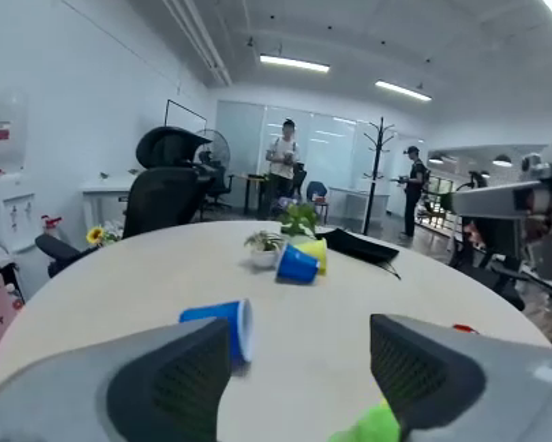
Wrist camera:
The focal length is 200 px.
- range to the surface at (x=297, y=37): 3.1 metres
- camera proximity the surface at (x=303, y=280) vs the surface at (x=276, y=329): the surface at (x=276, y=329)
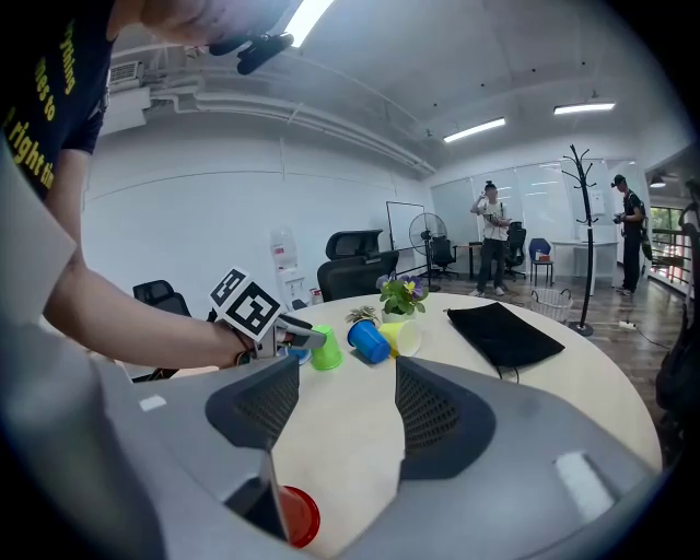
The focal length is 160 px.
- range to the surface at (x=281, y=295): 1.9 metres
- camera proximity the surface at (x=392, y=233) vs the surface at (x=413, y=179): the surface at (x=392, y=233)
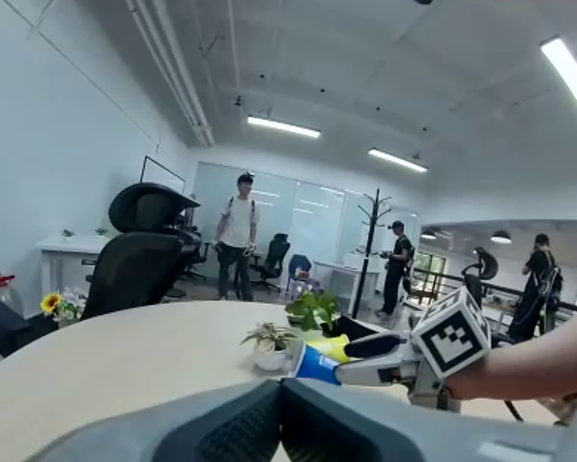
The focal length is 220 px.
- range to the surface at (x=119, y=156): 2.2 metres
- camera proximity the surface at (x=429, y=326) vs the surface at (x=157, y=347): the surface at (x=429, y=326)
